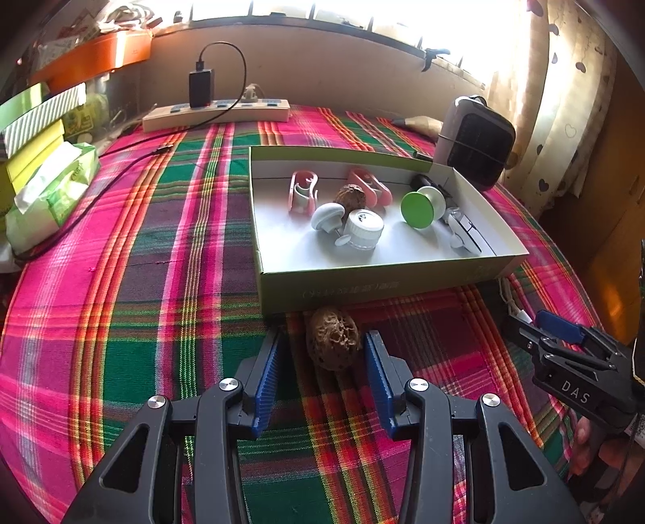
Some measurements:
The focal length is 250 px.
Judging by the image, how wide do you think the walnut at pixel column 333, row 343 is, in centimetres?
Something like 2.6 cm.

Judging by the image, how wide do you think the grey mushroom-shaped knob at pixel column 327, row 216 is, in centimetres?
Something like 2.1 cm.

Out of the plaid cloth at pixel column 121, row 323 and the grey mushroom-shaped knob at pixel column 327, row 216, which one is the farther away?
I think the grey mushroom-shaped knob.

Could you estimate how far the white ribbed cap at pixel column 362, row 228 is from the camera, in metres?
Close to 0.166 m.

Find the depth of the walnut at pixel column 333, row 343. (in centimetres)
11.0 cm.

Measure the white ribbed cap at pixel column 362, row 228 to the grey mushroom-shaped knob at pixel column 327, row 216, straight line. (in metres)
It's about 0.026 m.

